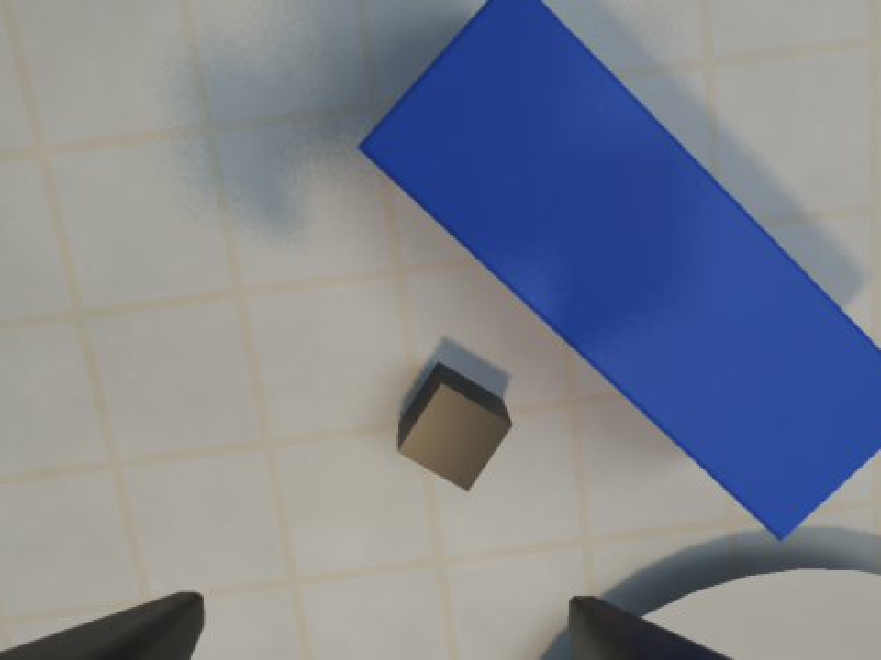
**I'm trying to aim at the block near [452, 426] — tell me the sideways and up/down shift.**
right 0.5 inches, up 0.1 inches

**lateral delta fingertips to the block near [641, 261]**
right 2.4 inches

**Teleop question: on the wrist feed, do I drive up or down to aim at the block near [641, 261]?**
up

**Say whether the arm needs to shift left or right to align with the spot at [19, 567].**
left

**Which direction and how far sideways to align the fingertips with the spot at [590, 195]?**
right 1.9 inches

